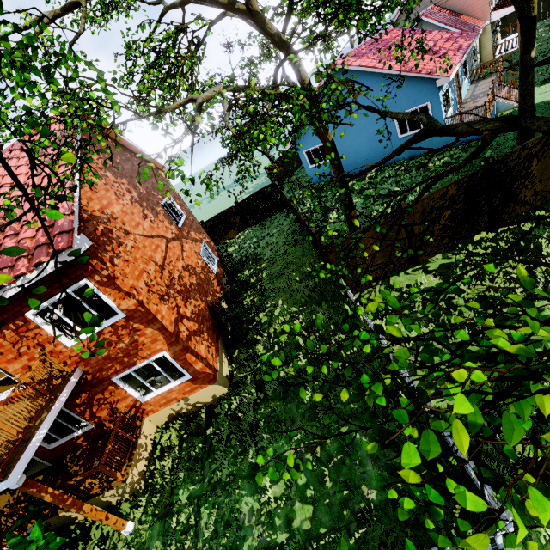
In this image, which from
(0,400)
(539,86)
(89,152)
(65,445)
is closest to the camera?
(89,152)

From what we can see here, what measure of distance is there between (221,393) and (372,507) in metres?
5.62

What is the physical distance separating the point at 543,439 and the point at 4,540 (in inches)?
554

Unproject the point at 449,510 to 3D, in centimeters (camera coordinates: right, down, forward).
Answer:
(320, 434, 506)

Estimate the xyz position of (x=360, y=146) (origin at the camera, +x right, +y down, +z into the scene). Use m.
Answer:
(5.93, -8.91, 19.08)

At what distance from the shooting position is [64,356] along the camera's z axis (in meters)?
7.97

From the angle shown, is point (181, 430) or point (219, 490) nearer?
point (219, 490)

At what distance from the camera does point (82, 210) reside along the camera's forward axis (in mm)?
7242

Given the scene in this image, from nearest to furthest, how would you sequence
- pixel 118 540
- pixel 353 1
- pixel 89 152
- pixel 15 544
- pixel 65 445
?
1. pixel 89 152
2. pixel 353 1
3. pixel 15 544
4. pixel 118 540
5. pixel 65 445

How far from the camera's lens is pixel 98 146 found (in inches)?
385

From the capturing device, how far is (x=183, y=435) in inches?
365

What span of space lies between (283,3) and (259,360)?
11.7 m

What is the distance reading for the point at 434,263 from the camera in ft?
33.1

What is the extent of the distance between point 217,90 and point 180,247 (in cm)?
680

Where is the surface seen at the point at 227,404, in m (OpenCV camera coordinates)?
(-1.61, 4.35, 9.26)

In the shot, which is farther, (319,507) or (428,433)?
(319,507)

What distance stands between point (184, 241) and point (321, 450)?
1005cm

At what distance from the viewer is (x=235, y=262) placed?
16797mm

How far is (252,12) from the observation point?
27.3 feet

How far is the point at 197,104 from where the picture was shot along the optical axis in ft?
21.0

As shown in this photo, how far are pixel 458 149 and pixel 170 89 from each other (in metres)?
15.2

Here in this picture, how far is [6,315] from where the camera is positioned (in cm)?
712

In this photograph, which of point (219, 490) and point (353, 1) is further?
point (219, 490)
